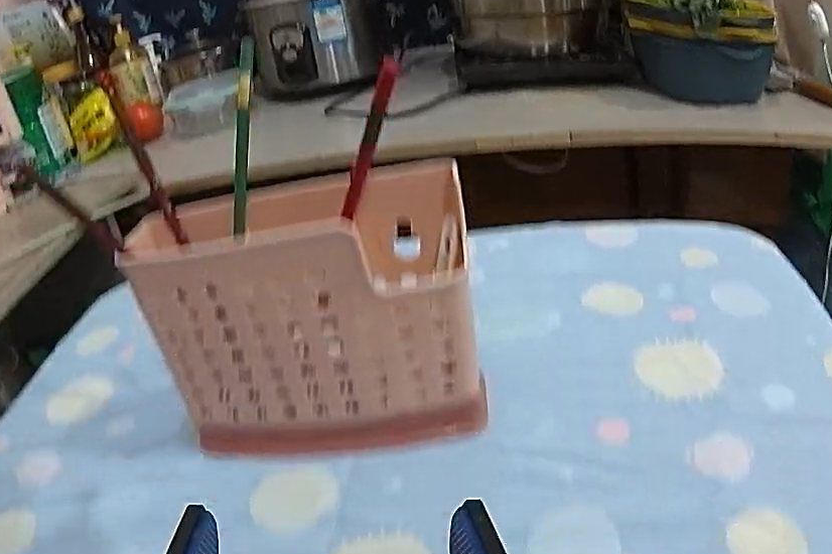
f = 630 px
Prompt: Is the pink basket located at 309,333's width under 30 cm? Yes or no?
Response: Yes

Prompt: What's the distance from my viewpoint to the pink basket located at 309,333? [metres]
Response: 0.331 m

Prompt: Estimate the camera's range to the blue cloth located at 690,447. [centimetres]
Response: 31.0 cm

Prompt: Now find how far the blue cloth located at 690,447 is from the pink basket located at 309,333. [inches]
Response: 8.8 in

